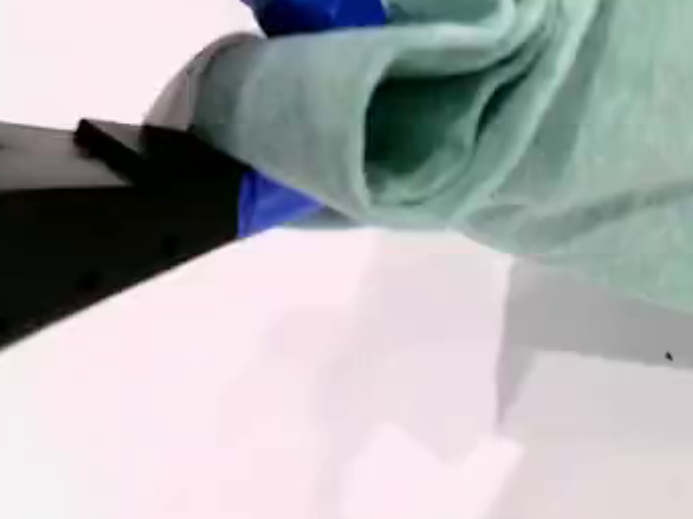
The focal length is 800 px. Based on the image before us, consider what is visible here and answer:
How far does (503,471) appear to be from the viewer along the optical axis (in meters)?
0.148

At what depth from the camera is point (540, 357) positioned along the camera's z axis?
14.7cm

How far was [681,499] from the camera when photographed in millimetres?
122

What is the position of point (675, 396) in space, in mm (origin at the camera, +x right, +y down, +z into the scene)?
(54, 22, 127)

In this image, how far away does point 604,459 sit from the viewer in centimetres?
13.4

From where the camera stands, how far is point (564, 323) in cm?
14.5

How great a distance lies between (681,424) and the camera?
12.5cm

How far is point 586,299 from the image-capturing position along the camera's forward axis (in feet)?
0.468

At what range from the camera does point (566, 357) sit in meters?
0.143

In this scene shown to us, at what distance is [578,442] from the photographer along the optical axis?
138mm
